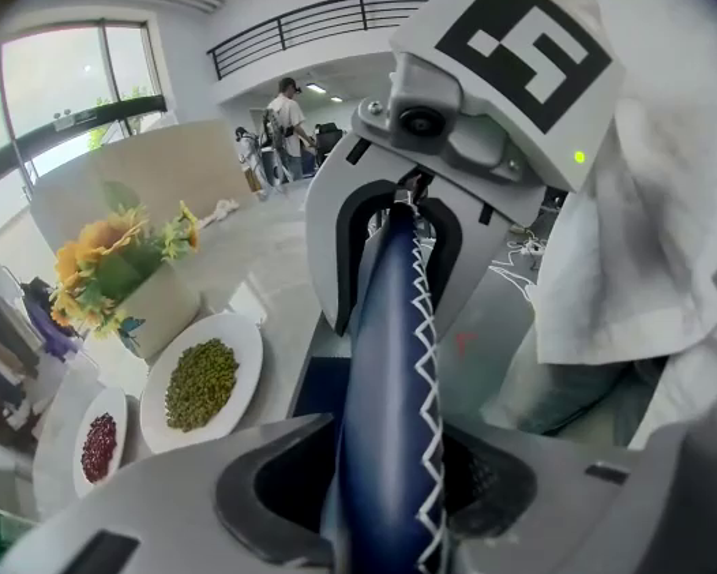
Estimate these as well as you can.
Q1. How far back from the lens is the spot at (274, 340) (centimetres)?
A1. 18.4 cm

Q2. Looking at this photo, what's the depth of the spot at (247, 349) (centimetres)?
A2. 16.8 cm

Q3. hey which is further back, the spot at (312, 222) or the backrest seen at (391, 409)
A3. The spot at (312, 222)

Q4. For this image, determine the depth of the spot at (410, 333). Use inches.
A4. 2.6 in

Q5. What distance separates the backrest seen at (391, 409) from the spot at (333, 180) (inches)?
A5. 4.7 in

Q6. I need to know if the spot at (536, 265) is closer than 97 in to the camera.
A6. Yes

